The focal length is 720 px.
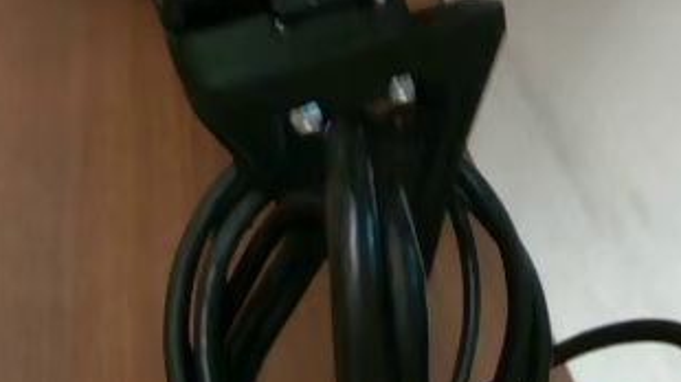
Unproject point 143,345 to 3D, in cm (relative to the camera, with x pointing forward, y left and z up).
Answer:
(52.5, 14.0, -11.2)

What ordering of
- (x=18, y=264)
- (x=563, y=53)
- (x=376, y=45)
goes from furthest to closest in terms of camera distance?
(x=563, y=53), (x=18, y=264), (x=376, y=45)

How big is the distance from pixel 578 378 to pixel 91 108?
56.4cm

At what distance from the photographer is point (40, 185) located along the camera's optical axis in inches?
22.77

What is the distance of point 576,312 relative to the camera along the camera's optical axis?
775 millimetres

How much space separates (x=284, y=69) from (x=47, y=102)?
1.872ft

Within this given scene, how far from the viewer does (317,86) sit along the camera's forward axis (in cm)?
13.4

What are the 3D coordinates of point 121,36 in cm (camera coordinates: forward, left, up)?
(76.7, 22.5, 16.1)

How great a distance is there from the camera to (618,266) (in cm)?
74.0

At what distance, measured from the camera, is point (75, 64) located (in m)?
0.700

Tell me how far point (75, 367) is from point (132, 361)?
3.9cm

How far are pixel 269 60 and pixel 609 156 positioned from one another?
0.728 m

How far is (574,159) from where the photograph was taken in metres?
0.827

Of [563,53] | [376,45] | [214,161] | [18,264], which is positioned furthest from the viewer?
[563,53]

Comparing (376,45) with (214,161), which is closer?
(376,45)

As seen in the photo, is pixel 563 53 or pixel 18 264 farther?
pixel 563 53

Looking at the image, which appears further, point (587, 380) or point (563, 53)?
point (563, 53)

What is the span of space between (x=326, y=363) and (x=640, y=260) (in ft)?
1.159

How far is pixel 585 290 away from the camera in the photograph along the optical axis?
2.528 feet

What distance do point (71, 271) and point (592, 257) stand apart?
1.749ft

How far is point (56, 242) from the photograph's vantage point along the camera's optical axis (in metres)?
0.549

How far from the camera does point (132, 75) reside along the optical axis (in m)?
0.730

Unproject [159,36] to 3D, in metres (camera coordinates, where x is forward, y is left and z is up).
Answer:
(0.803, 0.195, 0.169)
